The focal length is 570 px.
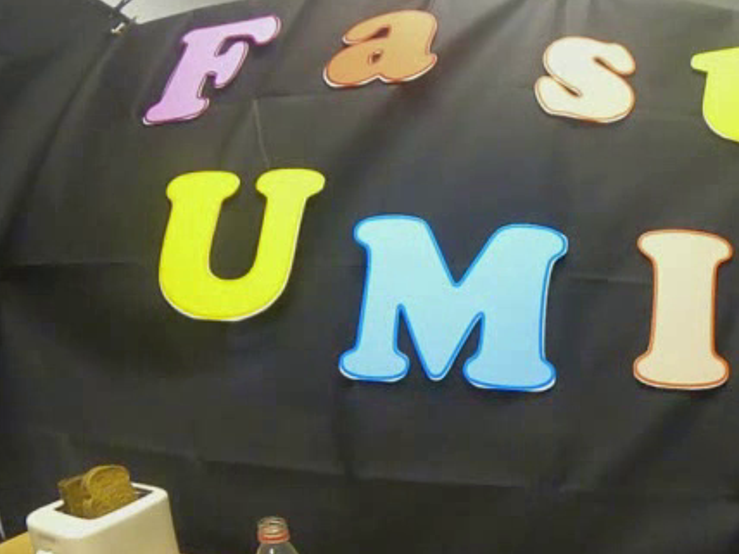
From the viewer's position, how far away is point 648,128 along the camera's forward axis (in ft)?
2.777

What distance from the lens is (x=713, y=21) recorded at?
0.879 metres

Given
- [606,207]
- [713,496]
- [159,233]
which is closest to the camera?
[713,496]

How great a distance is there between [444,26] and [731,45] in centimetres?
56.2

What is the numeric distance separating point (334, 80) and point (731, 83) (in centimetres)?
74.4

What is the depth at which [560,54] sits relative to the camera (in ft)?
3.067

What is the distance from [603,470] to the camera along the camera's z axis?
719 millimetres

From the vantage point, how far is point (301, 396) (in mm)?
902

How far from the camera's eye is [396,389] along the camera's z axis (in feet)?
2.800

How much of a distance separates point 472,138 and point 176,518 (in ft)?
3.056

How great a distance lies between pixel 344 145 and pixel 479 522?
756 millimetres

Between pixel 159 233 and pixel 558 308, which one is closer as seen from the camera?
pixel 558 308

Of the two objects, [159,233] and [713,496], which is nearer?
[713,496]

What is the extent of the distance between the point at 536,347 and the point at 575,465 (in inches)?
8.31

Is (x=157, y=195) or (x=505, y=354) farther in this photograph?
(x=157, y=195)

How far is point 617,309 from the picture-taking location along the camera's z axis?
2.553ft

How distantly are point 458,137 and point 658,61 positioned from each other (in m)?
0.410

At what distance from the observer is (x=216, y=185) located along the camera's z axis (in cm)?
103.9

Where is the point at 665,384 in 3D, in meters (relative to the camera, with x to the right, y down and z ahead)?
(0.435, 0.173, 0.724)

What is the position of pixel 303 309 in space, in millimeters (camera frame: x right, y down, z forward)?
(-112, 57, 936)

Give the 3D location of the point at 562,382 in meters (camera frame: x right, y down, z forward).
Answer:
(0.284, 0.176, 0.775)

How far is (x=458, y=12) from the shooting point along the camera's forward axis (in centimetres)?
102.3

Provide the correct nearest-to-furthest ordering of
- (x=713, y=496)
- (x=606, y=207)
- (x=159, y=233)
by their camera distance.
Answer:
(x=713, y=496)
(x=606, y=207)
(x=159, y=233)
